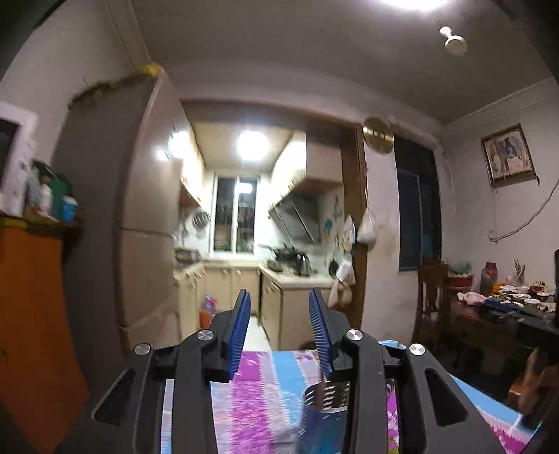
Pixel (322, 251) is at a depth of 2.3 m.
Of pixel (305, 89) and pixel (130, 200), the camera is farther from pixel (305, 89).
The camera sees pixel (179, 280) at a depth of 1.5 m.
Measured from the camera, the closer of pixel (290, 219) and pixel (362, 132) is pixel (362, 132).
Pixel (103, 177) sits 0.6 m from the camera.
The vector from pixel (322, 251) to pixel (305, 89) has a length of 1.6 m.
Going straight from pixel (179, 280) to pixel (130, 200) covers 1.1 m.
